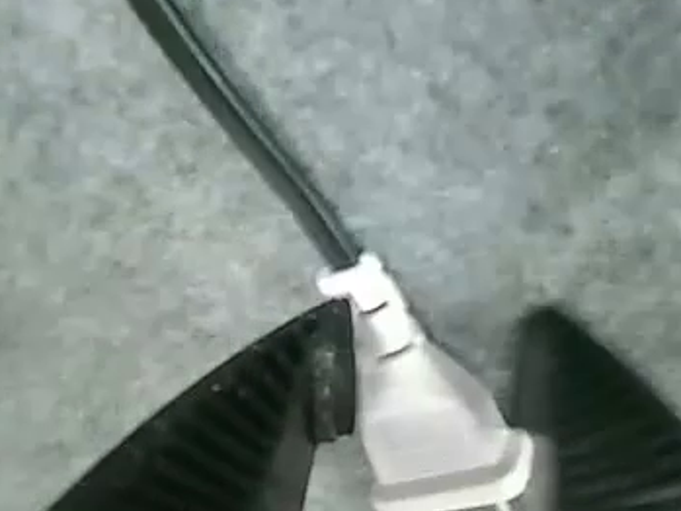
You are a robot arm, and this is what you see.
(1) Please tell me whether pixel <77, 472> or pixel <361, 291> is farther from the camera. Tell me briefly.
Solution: Pixel <77, 472> lies farther out.
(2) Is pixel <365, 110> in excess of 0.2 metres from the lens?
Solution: No.
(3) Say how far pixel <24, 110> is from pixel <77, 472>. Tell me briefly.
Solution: approx 0.072 metres
